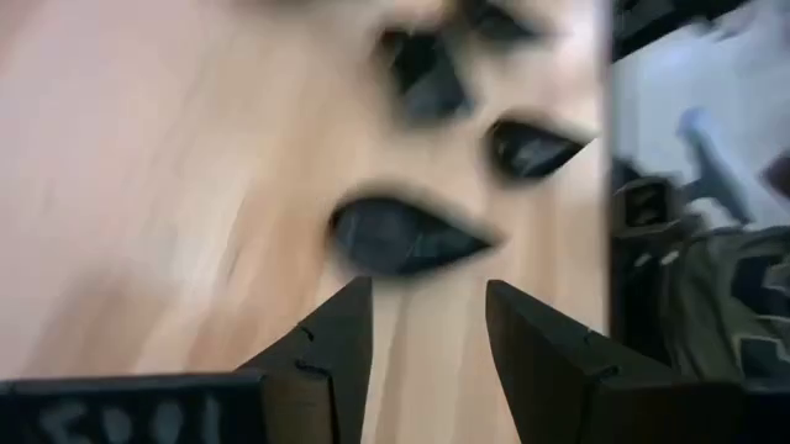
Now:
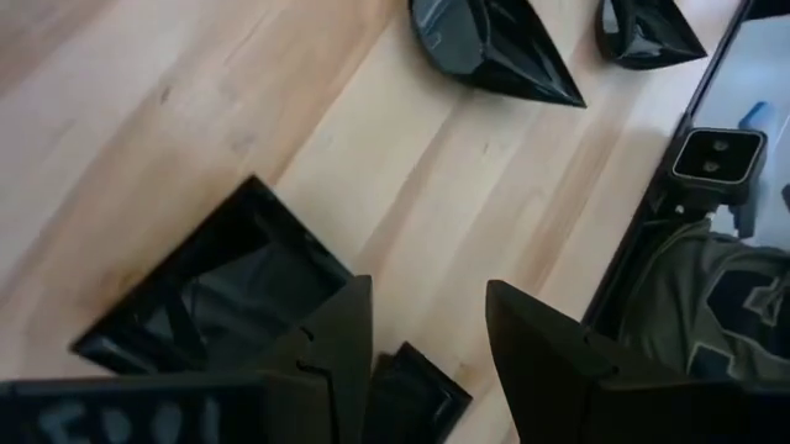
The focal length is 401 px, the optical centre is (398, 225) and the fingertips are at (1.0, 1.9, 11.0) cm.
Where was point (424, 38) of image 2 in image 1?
[356, 259]
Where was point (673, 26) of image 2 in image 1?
[553, 137]
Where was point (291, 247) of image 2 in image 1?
out of view
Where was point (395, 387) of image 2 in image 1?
out of view
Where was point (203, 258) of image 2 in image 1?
out of view
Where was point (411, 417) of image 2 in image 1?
out of view
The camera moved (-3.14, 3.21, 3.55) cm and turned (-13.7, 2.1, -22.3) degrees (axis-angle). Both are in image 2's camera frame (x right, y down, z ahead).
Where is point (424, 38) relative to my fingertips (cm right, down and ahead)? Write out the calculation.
Same point in image 1: (356, 259)
Lens distortion: small
With the camera's turn undone = (356, 259) rotated by (13.7, -2.1, 22.3) degrees = (349, 143)
Shift in y = 143 - 38 = 105 px
Pixels from centre = 143 - 225 = -82 px
Depth = (focal length * move down - pixels from centre * move ahead) / shift = (401 * 3.21 - (-82) * 3.55) / 105 = (1287.21 - (-291.1)) / 105 = 1578.31 / 105 = 15.0 cm
Right of the camera = (x - centre x) * depth / focal length = (424 - 398) * 15.0 / 401 = 1.0 cm
Down from the camera = (y - centre y) * depth / focal length = (38 - 225) * 15.0 / 401 = -7.0 cm
Offset = (right, down, depth) - fingertips = (1.0, -7.0, 15.0) - (1.0, 1.9, 11.0) = (0.0, -8.9, 4.0) cm
Between the fingers? no
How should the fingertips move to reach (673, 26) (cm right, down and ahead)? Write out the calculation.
Same point in image 1: (553, 137)
Lens distortion: small
With the camera's turn undone = (553, 137) rotated by (13.7, -2.1, 22.3) degrees = (588, 103)
Shift in x = 588 - 673 = -85 px
Pixels from centre = 588 - 398 = 190 px
Depth = (focal length * move right - pixels from centre * move ahead) / shift = (401 * (-3.14) - 190 * 3.55) / (-85) = (-1259.14 - 674.5) / (-85) = -1933.64 / (-85) = 22.7 cm
Right of the camera ≈ 15.8 cm
Down from the camera ≈ -11.4 cm
Offset = (right, down, depth) - fingertips = (15.8, -11.4, 22.7) - (1.0, 1.9, 11.0) = (14.8, -13.3, 11.7) cm
Between the fingers? no
